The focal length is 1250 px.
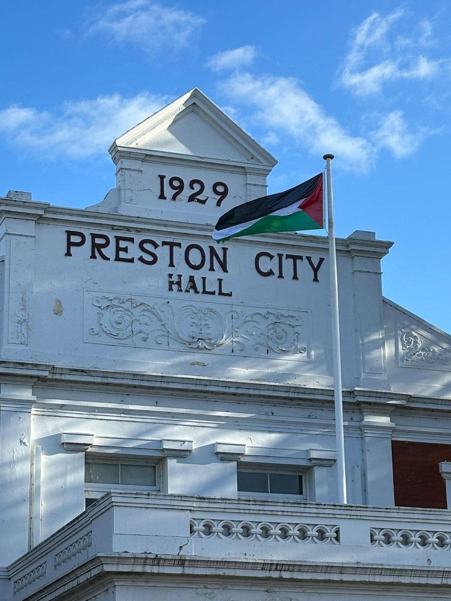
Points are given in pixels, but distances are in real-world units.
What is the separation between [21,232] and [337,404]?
6328 mm

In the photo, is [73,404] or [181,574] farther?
[73,404]

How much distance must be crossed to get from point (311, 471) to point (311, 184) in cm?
513

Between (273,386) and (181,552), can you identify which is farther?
(273,386)

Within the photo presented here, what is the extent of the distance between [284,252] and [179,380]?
343cm

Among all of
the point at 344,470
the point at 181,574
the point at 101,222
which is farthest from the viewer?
the point at 101,222

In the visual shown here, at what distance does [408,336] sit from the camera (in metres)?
23.8

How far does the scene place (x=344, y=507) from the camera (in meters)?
16.5

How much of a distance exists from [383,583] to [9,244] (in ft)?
29.7

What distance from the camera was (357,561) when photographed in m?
16.2

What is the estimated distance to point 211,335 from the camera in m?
22.2

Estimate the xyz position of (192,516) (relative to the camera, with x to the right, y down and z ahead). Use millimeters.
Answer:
(-411, 2705, 15664)

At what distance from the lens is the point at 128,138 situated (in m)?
22.7

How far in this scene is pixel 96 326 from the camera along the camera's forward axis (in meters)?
21.5

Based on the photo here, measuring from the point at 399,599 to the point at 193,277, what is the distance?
26.3 feet

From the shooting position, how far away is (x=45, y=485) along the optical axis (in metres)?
20.2

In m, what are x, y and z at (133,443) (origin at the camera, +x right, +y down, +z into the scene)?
(-1.54, 2.40, 20.97)

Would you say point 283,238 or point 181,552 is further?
point 283,238

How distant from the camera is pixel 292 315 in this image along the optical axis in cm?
2291

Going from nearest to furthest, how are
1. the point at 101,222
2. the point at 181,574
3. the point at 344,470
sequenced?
the point at 181,574, the point at 344,470, the point at 101,222

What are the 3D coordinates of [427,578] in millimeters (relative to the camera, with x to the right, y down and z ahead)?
(2626, 3624, 16297)

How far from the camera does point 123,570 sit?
14.9 meters

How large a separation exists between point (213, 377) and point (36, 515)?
396 cm
